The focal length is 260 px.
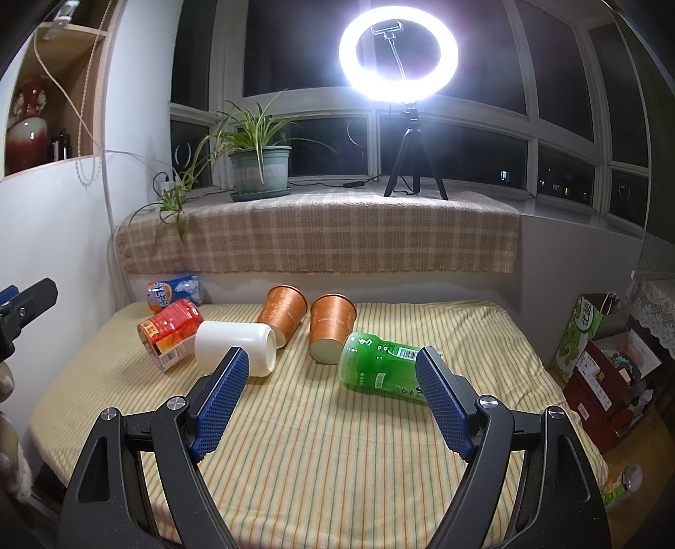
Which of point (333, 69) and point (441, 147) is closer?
point (333, 69)

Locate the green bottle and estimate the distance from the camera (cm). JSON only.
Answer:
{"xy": [380, 368], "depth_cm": 27.0}

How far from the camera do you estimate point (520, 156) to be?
0.993 metres

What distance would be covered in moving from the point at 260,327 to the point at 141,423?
0.259 meters

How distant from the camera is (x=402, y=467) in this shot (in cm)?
19.7

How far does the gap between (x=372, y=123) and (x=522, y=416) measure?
1.195 m

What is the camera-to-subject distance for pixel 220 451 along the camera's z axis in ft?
0.698

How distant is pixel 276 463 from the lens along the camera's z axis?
8.13 inches

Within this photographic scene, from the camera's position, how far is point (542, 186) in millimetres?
1009

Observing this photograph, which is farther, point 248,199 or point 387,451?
point 248,199

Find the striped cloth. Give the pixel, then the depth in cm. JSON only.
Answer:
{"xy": [338, 465], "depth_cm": 20.6}

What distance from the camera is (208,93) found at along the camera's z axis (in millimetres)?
892

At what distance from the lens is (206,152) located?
1.010 meters

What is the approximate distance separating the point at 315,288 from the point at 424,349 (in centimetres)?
40.1

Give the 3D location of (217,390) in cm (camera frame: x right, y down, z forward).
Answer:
(-4.3, 4.0, 8.3)

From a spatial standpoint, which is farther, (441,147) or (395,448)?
(441,147)

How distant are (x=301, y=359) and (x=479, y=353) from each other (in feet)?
0.863

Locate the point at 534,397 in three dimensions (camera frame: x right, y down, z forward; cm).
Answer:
(26.1, 15.1, 23.5)

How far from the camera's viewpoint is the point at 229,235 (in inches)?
18.45
